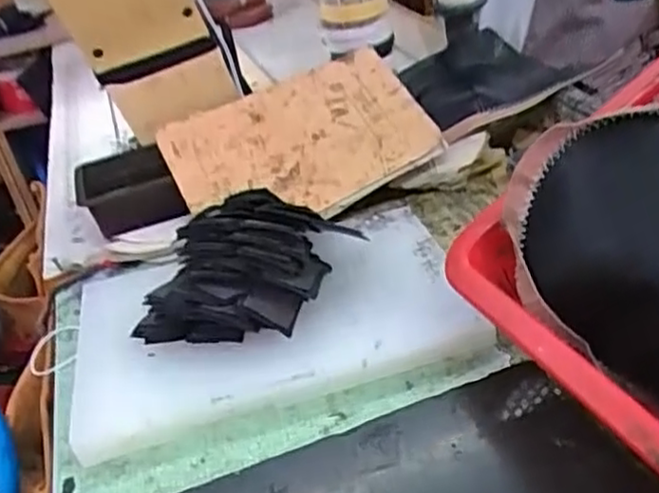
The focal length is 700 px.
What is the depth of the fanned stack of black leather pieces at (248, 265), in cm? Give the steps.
Endpoints: (131, 336), (365, 237)
Actual span ≈ 20.5 cm
Span in pixels = √((365 - 131)² + (336 - 237)²) = 254 px
Depth = focal length · actual span / span in pixels = 700 · 20.5 / 254 = 56.5 cm
